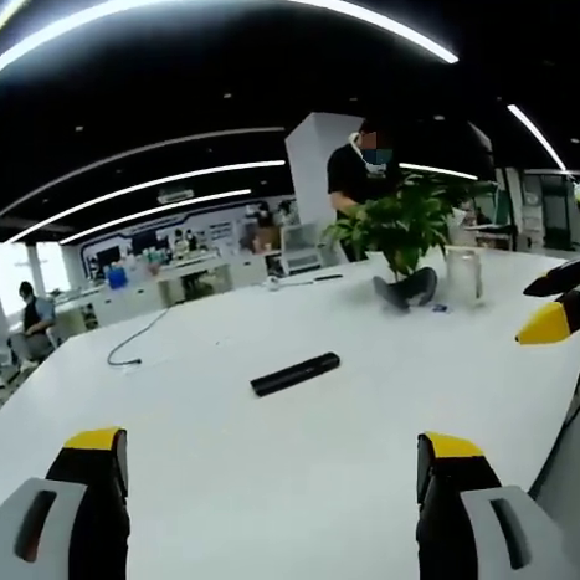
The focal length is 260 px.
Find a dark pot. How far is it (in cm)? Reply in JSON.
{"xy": [407, 290], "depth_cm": 61.7}
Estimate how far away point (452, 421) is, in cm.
23.4
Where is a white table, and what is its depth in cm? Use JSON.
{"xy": [237, 456], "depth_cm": 26.7}
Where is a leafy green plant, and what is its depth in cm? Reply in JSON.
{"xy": [400, 220], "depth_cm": 57.5}
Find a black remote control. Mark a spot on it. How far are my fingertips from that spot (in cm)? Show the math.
Where the fingertips would meet: at (269, 404), depth ≈ 12.4 cm
Black remote control: at (294, 373), depth ≈ 40.3 cm
Forward = object depth − fingertip depth = 40.3 − 12.4 = 27.9 cm
Right of the fingertips ≈ 3.4 cm
Down from the fingertips ≈ 6.0 cm
Distance = √(forward² + right² + down²) = √(27.9² + 3.4² + 6.0²) = 28.7 cm
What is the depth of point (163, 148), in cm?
308.4
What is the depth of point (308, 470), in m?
0.232
